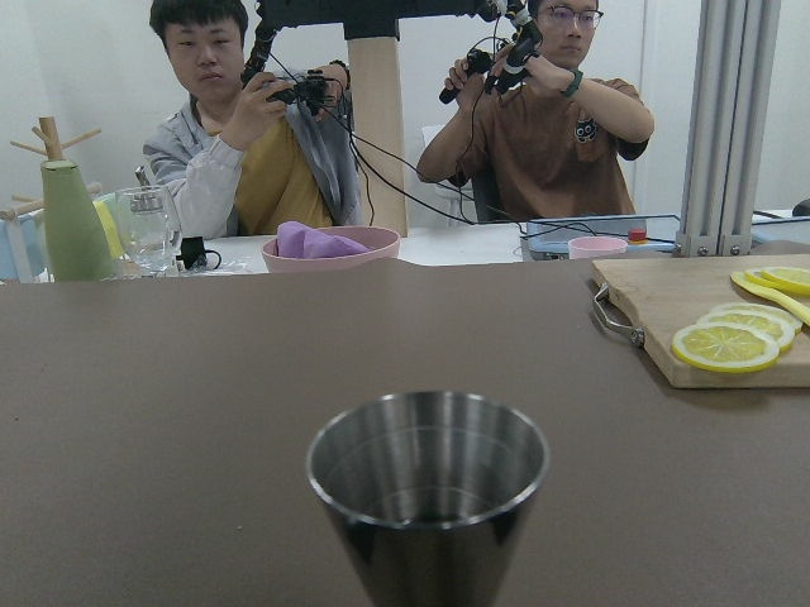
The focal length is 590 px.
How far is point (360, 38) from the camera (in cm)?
113.0
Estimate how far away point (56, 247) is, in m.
0.74
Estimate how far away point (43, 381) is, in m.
0.43
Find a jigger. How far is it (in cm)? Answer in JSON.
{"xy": [425, 479], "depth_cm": 14.0}
